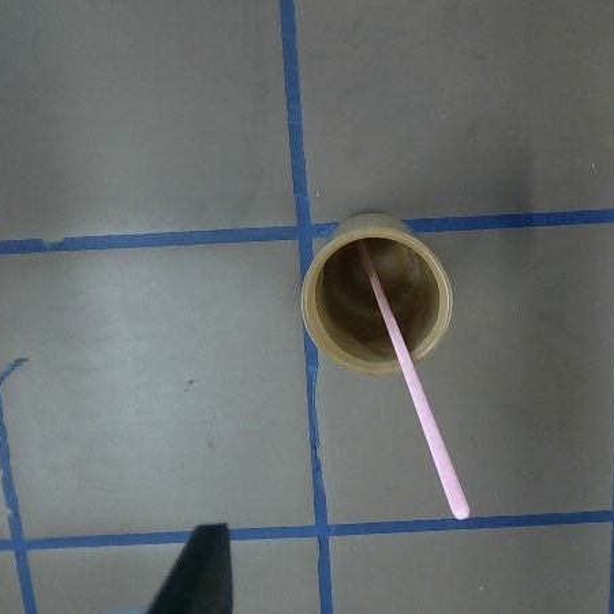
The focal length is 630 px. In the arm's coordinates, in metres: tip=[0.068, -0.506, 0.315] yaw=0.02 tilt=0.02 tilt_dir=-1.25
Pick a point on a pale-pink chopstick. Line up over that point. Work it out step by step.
Pale-pink chopstick: pixel (449, 482)
Going straight down, the gripper lands at: (392, 360)
Error right in the image ≈ 0.020 m
Error up in the image ≈ -0.030 m
Image right, in the arm's axes = (cos(yaw), sin(yaw)) = (cos(0.02), sin(0.02)) = (1.000, 0.020)
Image up, in the arm's axes = (-sin(yaw), cos(yaw)) = (-0.020, 1.000)
Move = error right * image right + error up * image up = 0.020 * (1.000, 0.020) + (-0.030) * (-0.020, 1.000) = (0.021, -0.030) m
Target = tip + move = (0.068, -0.506) + (0.021, -0.030) = (0.089, -0.536) m
Distance to move = sqrt(0.021^2 + (-0.030)^2) = 0.037 m
Already lined up (within 0.02 m)? 0.037 >= 0.02, so no
